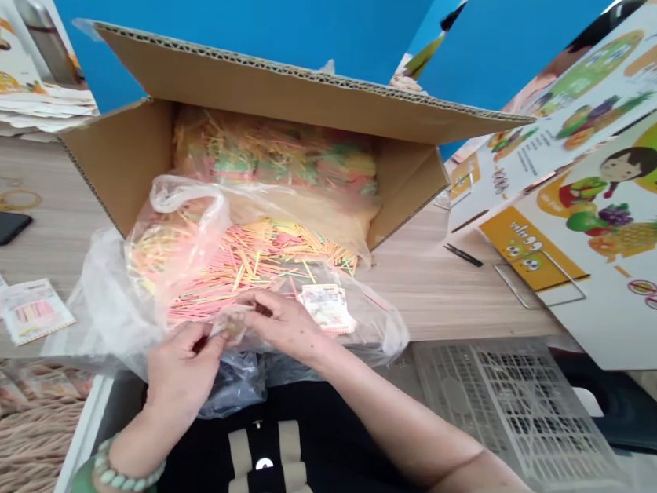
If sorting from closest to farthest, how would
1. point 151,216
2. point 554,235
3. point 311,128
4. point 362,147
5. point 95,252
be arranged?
point 95,252, point 151,216, point 311,128, point 362,147, point 554,235

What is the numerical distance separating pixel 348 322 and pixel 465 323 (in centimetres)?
26.6

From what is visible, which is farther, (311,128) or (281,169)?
(311,128)

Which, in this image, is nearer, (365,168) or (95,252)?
(95,252)

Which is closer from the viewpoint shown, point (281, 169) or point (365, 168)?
point (281, 169)

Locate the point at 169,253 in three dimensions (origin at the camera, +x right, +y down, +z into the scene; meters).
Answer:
(-0.241, 0.014, 0.340)

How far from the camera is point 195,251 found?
0.28 m

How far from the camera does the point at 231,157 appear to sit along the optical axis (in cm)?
39.2

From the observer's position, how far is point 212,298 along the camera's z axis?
0.35m

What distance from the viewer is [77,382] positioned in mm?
326

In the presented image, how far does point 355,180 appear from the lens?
54.2 cm

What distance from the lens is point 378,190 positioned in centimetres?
53.0

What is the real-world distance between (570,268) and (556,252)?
52mm

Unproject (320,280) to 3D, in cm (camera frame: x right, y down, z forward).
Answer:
(-1.8, 8.4, 45.5)

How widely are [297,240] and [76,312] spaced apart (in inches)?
14.35

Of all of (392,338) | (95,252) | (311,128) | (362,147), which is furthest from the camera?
(362,147)

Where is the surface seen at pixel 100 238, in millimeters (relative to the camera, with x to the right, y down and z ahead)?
(-321, -17, 301)

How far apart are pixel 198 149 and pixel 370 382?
1.560 ft

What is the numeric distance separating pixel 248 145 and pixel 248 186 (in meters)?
0.13

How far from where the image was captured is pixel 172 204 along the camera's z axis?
0.28m

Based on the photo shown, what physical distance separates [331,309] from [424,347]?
88.1cm

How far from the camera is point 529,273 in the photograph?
0.67 m

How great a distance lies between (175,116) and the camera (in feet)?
1.19
